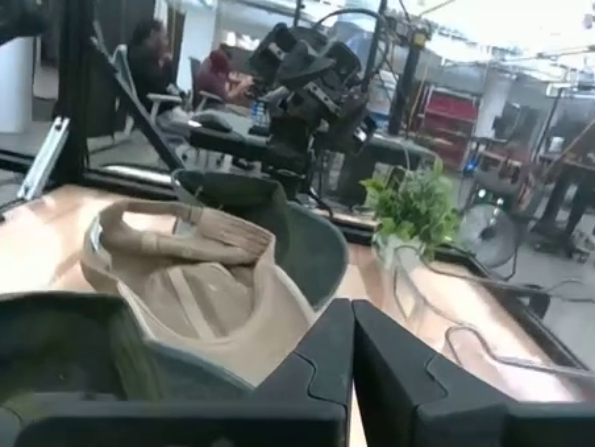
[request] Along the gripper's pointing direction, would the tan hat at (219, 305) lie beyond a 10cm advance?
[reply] Yes.
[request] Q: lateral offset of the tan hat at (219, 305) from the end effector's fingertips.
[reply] Left 10.7cm.
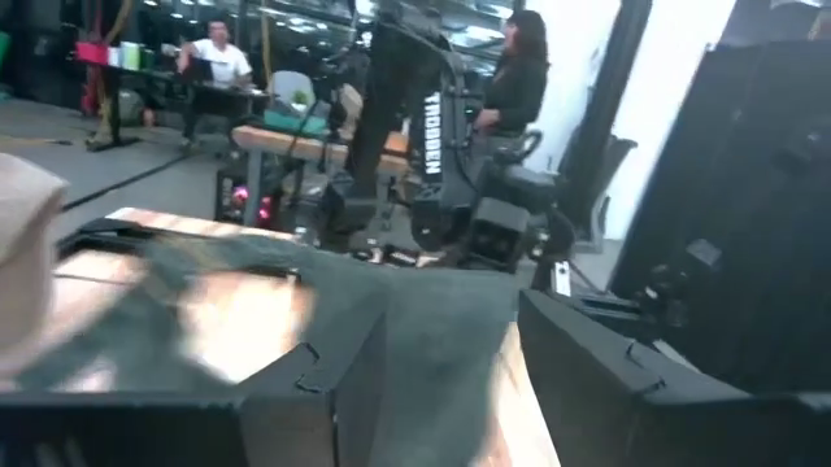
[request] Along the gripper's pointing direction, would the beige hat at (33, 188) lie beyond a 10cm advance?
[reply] Yes.
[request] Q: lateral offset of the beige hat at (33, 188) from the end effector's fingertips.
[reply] Left 33.3cm.
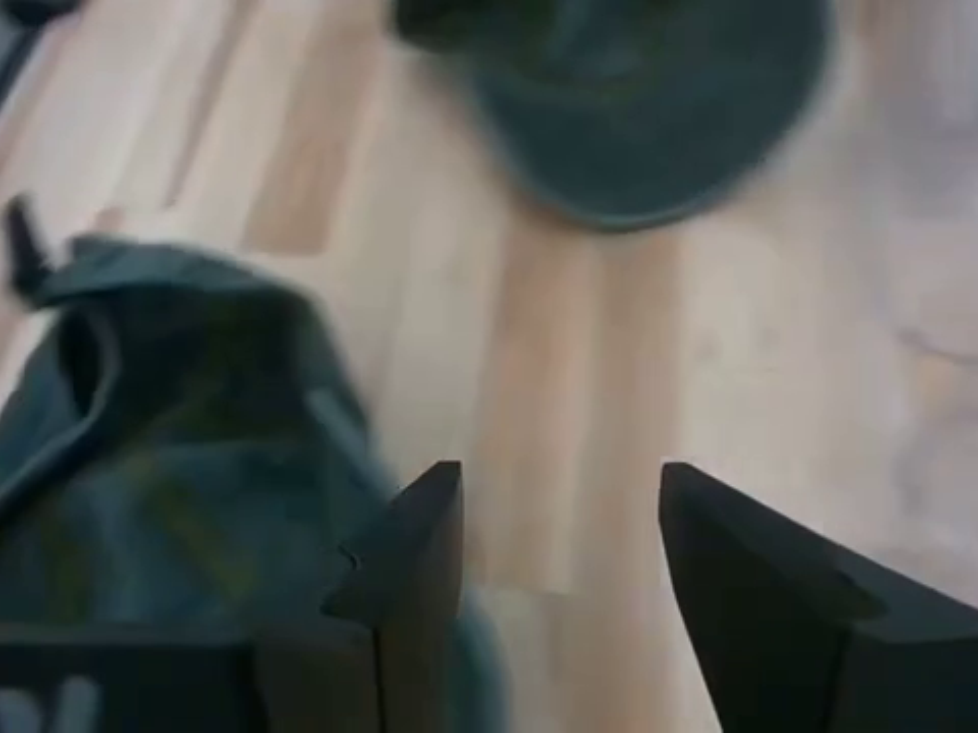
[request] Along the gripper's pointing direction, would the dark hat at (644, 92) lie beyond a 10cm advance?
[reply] Yes.
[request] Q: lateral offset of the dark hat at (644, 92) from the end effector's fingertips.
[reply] Right 6.3cm.
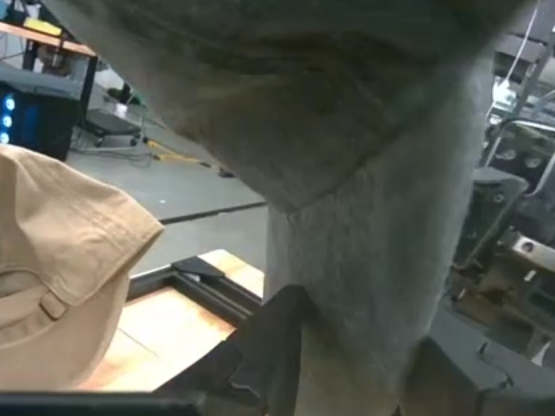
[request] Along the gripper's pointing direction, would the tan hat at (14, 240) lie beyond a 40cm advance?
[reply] No.
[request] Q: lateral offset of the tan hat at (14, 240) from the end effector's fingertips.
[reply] Left 23.0cm.
